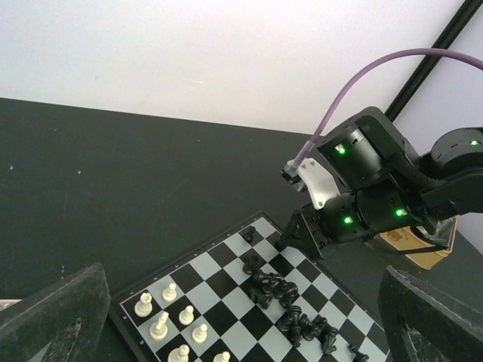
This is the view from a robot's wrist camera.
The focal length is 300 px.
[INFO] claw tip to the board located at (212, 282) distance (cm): 29.5
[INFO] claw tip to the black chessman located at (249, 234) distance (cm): 35.7
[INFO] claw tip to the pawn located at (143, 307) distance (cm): 25.8
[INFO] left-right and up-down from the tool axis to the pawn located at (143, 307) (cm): left: 10.7, down: 18.0
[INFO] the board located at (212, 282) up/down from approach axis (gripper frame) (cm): down: 20.3
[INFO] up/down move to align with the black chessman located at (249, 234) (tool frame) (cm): down: 19.3
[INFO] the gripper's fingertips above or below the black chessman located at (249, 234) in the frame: below
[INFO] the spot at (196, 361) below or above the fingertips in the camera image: below
